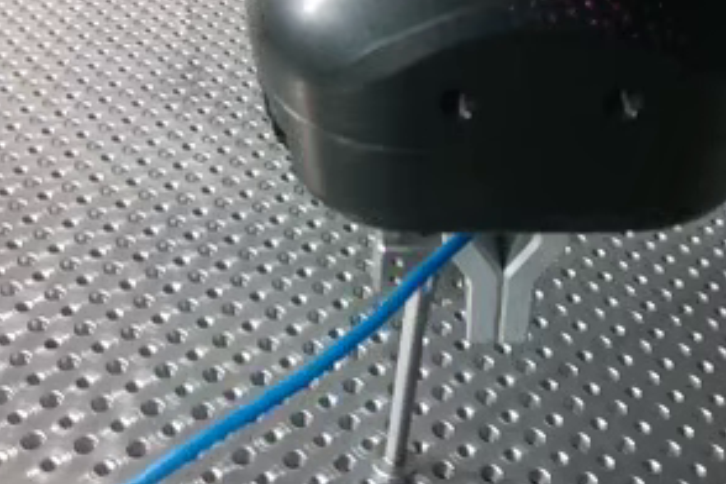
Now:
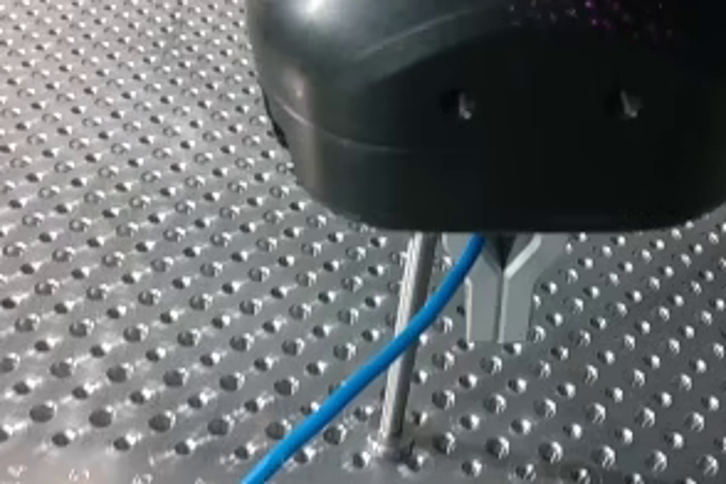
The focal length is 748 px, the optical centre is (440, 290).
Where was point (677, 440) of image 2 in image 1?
[656, 467]
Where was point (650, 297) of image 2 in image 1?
[633, 331]
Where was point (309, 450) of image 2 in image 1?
[322, 478]
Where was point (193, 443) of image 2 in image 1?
[219, 472]
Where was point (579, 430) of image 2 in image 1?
[565, 458]
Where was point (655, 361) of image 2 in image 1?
[637, 393]
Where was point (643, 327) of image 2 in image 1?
[626, 359]
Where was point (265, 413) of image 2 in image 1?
[282, 444]
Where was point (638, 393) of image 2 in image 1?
[620, 423]
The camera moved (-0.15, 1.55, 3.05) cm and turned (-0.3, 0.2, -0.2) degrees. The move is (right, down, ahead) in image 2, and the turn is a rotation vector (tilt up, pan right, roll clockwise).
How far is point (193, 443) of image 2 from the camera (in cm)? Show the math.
Match in image 1: (219, 472)
Lens distortion: small
With the camera's turn undone = (219, 472) rotated by (0.3, -0.2, 0.2) degrees = (216, 467)
Parallax in y = 467 - 443 = 24 px
Pixels from centre = 467 - 290 = 177 px
Depth = (focal length * move down - pixels from centre * move ahead) / parallax = (748 * 1.55 - 177 * 3.05) / 24 = (1159.4 - 539.85) / 24 = 619.55 / 24 = 25.8 cm
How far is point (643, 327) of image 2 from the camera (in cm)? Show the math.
Match in image 1: (626, 359)
Lens distortion: small
With the camera's turn undone = (626, 359) rotated by (0.3, -0.2, 0.2) degrees = (623, 356)
Parallax in y = 356 - 327 = 29 px
Pixels from centre = 356 - 290 = 66 px
Depth = (focal length * move down - pixels from centre * move ahead) / parallax = (748 * 1.55 - 66 * 3.05) / 29 = (1159.4 - 201.3) / 29 = 958.1 / 29 = 33.0 cm
